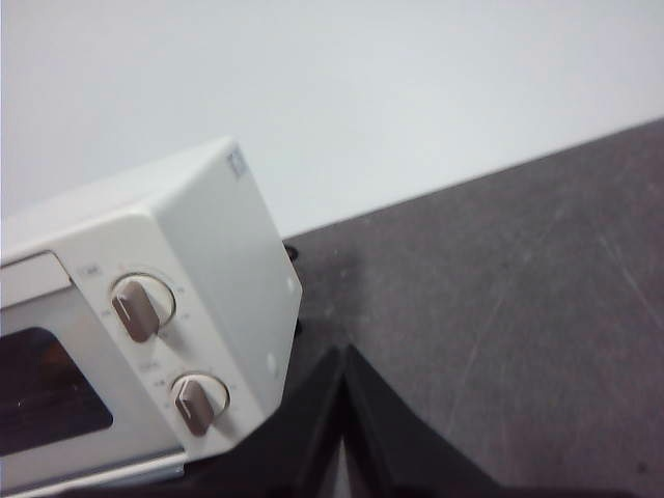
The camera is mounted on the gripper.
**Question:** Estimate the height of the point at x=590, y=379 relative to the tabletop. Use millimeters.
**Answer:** 0mm

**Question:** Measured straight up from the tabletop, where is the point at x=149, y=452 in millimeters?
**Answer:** 41mm

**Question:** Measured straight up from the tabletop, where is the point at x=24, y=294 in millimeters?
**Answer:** 179mm

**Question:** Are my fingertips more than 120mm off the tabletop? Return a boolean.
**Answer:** true

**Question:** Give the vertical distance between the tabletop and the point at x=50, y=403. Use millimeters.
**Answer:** 100mm

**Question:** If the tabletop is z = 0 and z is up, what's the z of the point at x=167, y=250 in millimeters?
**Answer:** 178mm

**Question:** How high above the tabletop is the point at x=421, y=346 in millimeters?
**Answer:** 0mm

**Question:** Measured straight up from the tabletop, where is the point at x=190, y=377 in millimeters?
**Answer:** 95mm

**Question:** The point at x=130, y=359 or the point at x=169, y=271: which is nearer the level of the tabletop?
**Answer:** the point at x=130, y=359

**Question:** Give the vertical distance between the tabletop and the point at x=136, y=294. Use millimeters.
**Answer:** 162mm

